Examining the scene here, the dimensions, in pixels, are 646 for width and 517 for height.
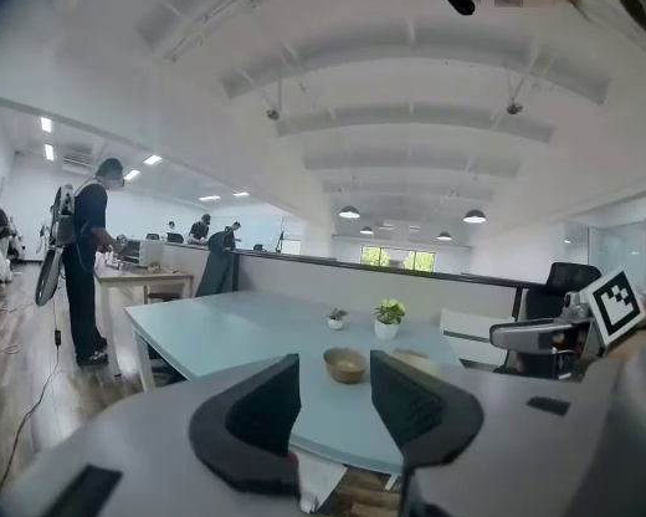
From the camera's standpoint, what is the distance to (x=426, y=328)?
78.4 cm

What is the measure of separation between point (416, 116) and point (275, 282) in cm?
343.6

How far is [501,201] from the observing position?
3456 mm

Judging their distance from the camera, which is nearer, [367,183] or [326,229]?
[367,183]

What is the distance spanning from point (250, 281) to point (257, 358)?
897 millimetres

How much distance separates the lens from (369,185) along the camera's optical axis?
488.8 cm

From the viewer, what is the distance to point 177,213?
4431mm

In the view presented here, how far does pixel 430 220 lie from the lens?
197.61 inches

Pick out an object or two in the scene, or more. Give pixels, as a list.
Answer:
- bowl (343, 366)

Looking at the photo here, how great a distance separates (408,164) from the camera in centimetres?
368.6

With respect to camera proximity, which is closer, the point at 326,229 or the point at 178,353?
the point at 178,353

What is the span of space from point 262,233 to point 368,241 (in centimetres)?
317.2

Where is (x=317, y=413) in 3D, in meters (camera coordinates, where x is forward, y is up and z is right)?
(0.290, -0.287, -0.014)

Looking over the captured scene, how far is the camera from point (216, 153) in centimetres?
255.5

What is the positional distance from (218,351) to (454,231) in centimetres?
597.7

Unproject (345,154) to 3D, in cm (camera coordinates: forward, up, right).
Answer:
(401.8, 243.1, 51.6)

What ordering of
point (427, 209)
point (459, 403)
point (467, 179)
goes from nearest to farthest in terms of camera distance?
point (459, 403) → point (467, 179) → point (427, 209)

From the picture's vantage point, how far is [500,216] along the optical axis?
139.79 inches
